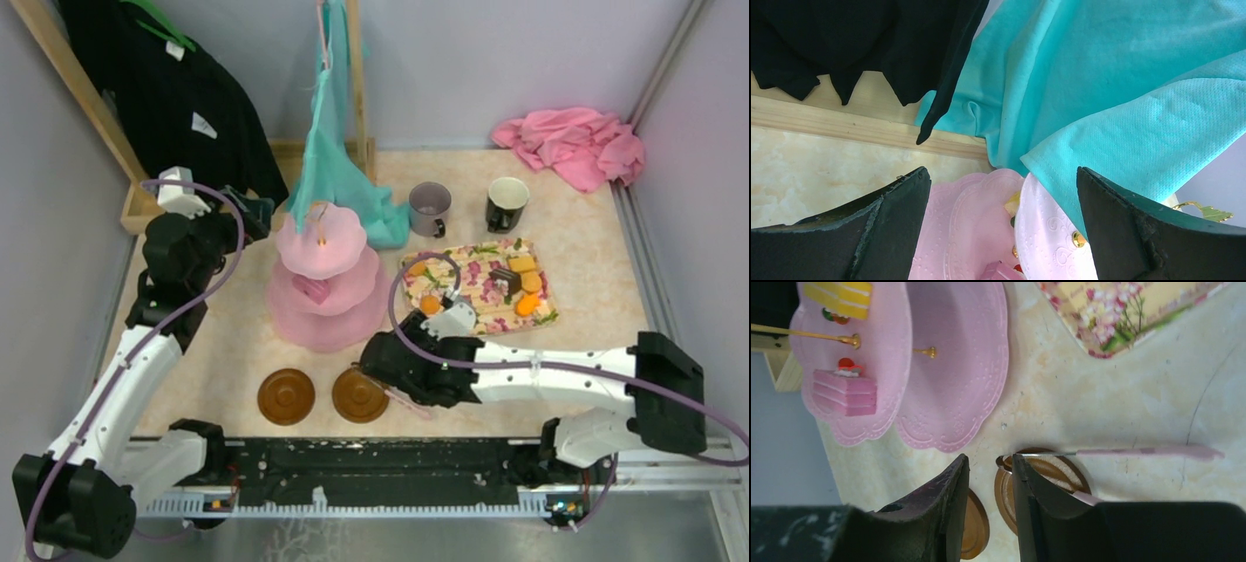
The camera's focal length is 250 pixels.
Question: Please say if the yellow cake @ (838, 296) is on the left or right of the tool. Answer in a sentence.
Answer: To line up with the yellow cake @ (838, 296), the gripper must shift left.

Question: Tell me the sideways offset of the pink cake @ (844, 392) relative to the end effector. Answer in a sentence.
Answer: The arm's lateral step to align the jaws with the pink cake @ (844, 392) is 130mm to the left.

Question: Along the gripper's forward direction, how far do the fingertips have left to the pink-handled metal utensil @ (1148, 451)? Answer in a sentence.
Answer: Measured along the approach axis, the fingertips are short of the pink-handled metal utensil @ (1148, 451) by 34mm.

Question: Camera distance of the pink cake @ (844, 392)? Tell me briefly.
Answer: The pink cake @ (844, 392) sits 218mm from the camera.

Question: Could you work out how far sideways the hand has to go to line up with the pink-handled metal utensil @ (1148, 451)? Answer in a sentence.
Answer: The left-right offset of the pink-handled metal utensil @ (1148, 451) with respect to the end effector is 127mm to the right.

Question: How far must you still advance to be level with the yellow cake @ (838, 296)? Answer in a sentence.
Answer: Only counting the approach direction, the yellow cake @ (838, 296) is forward of the fingertip plane by 136mm.

